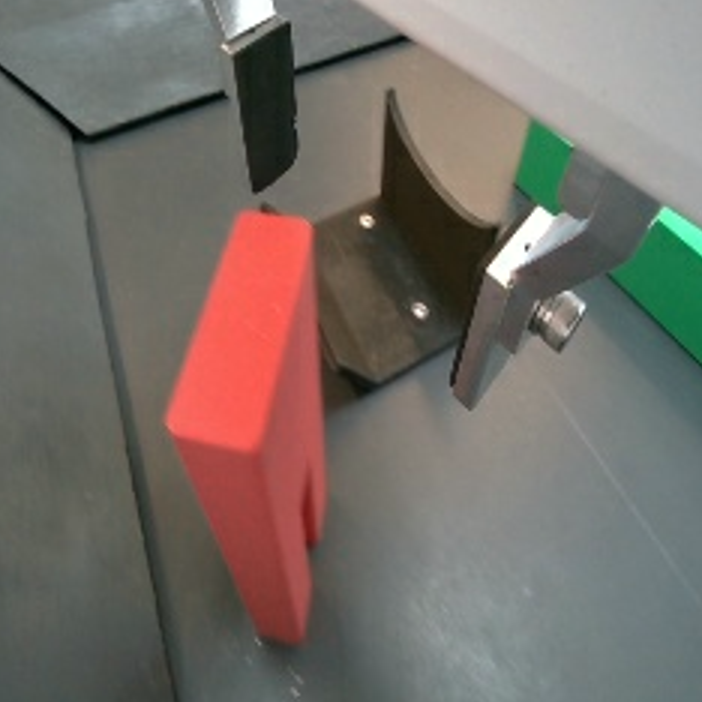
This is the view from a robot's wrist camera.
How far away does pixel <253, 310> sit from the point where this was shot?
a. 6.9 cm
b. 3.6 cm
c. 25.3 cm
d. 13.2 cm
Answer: d.
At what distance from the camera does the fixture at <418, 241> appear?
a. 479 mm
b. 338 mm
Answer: b.
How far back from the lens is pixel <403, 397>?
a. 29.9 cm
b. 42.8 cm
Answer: a.
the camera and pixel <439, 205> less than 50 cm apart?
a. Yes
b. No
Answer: a.
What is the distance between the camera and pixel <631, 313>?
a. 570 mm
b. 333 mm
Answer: b.
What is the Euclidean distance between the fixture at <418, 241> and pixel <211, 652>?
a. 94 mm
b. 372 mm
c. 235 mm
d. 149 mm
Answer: c.
